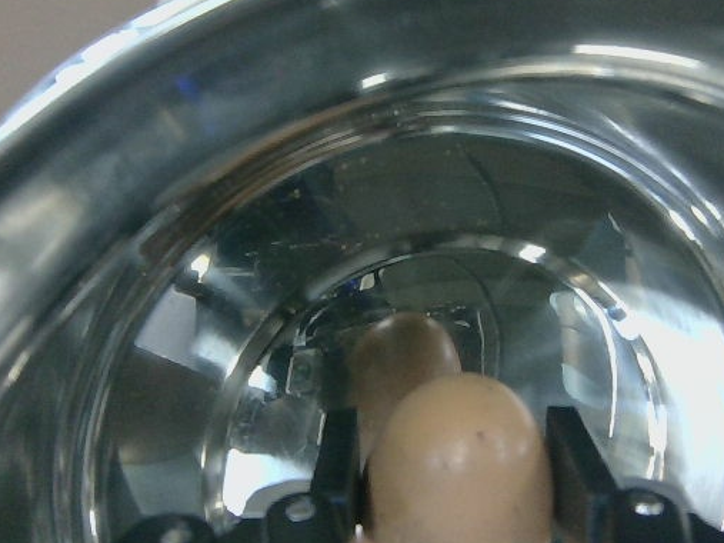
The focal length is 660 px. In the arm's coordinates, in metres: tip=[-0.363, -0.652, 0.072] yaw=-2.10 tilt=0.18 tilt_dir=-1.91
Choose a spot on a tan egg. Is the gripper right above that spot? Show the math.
Tan egg: pixel (459, 463)
Spot straight below the gripper: (451, 446)
Error right in the picture: about -0.004 m
Error up in the picture: about 0.006 m, after correcting for the viewing angle (in raw pixels, the point is below the landing spot)
Picture right, in the arm's axes = (cos(yaw), sin(yaw)) = (cos(-2.10), sin(-2.10)) = (-0.505, -0.863)
Picture up, in the arm's axes = (-sin(yaw), cos(yaw)) = (0.863, -0.505)
Move = error right * picture right + error up * picture up = -0.004 * (-0.505, -0.863) + 0.006 * (0.863, -0.505) = (0.007, 0.000) m
Goal = tip + move = (-0.363, -0.652) + (0.007, 0.000) = (-0.356, -0.652) m
Distance to move = sqrt(0.007^2 + 0.000^2) = 0.007 m
Lined up (within 0.02 m)? 0.007 < 0.02, so yes
